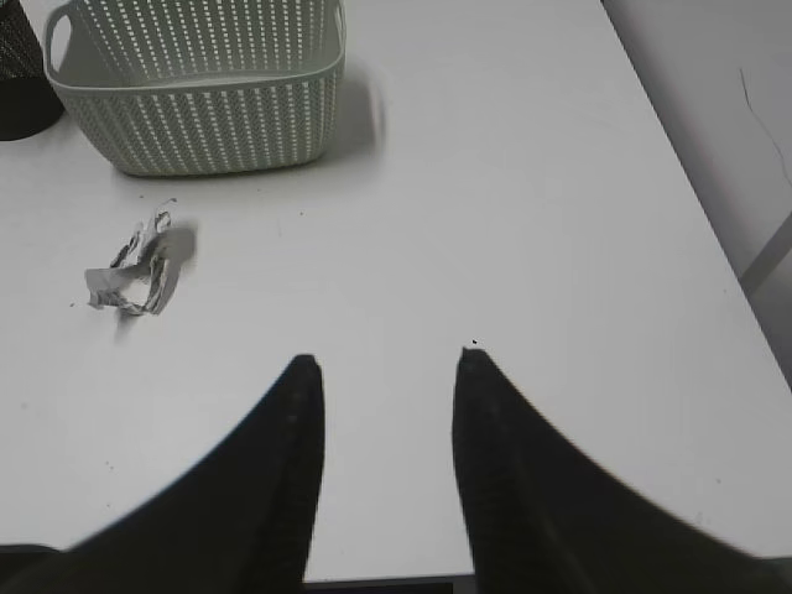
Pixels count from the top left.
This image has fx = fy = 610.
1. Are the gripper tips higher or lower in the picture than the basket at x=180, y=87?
lower
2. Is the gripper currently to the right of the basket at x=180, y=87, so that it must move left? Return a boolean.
true
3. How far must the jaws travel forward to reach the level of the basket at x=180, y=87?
about 31.1 centimetres
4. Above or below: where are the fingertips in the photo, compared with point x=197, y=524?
above
